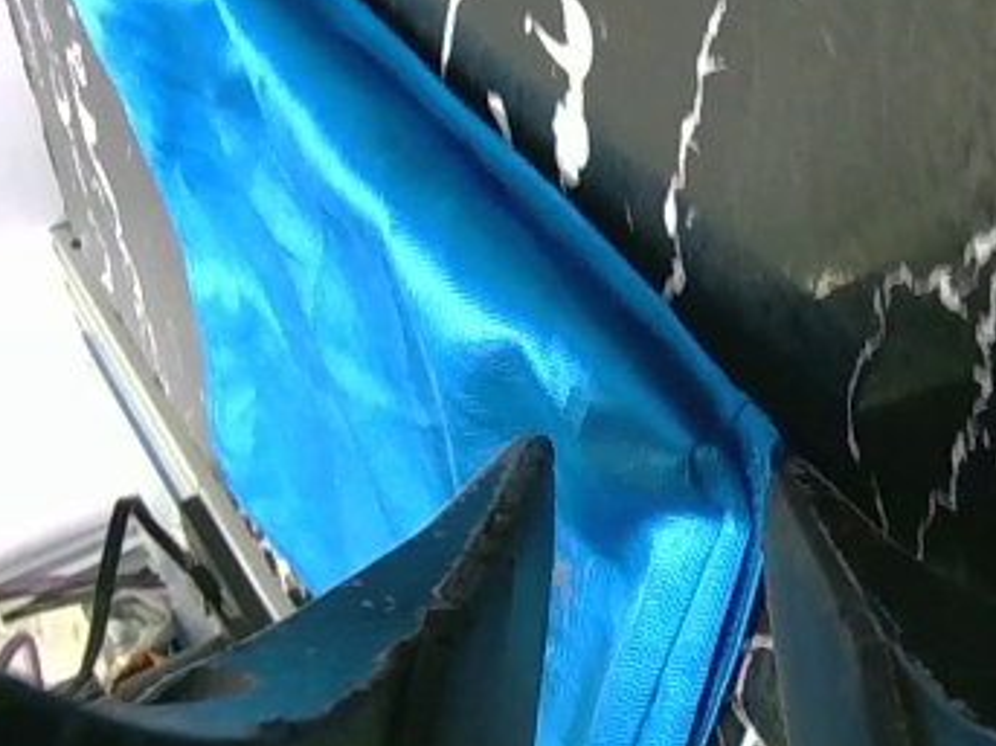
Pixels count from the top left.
Along the approach vector, what's the offset from the TCP to the blue napkin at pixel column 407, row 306?
Options: 4.5 centimetres | 2.6 centimetres
4.5 centimetres

Tell me the sideways distance I'd have to cover to line up with the blue napkin.
Options: 4.1 centimetres left | 4.1 centimetres right
4.1 centimetres left

